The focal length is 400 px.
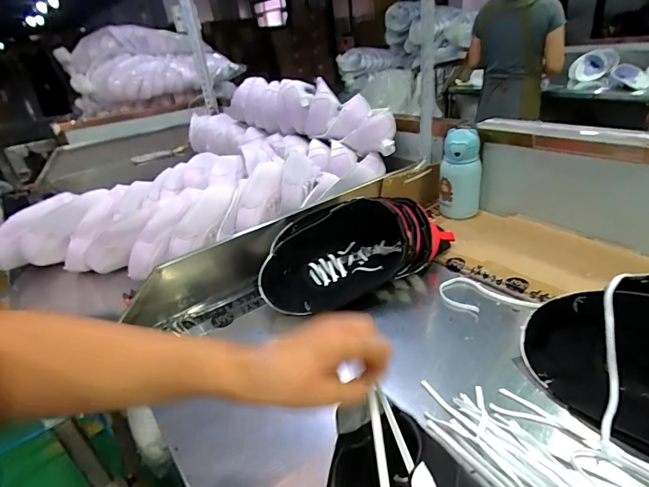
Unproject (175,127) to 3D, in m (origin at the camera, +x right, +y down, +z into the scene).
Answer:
(-0.620, -0.487, 1.753)

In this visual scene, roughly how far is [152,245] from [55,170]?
1141 millimetres

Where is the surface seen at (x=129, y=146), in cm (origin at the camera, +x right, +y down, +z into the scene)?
(-78.9, -39.6, 171.6)

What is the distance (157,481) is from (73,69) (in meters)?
1.628

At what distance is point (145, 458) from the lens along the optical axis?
1320 millimetres

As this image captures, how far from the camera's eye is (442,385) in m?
0.467

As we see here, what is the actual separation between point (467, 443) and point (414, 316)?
23.2cm

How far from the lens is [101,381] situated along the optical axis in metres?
0.303

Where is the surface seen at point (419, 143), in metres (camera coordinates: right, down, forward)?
(0.240, -0.247, 0.984)

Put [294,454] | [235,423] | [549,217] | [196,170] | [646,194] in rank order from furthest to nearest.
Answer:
[196,170], [549,217], [646,194], [235,423], [294,454]

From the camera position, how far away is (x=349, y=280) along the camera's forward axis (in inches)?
25.83

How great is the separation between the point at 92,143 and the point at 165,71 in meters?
0.417

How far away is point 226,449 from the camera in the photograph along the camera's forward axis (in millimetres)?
432

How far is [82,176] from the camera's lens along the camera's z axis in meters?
1.606

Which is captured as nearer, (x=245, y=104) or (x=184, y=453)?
(x=184, y=453)

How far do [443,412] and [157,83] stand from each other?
175.6 cm

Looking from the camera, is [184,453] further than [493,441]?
Yes

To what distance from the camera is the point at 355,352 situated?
1.020 ft

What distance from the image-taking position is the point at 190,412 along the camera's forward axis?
481 mm

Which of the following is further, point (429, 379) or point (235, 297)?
point (235, 297)

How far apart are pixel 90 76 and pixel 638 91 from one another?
245.7 cm

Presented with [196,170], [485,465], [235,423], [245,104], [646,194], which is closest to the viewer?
[485,465]

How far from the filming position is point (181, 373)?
30.7 centimetres
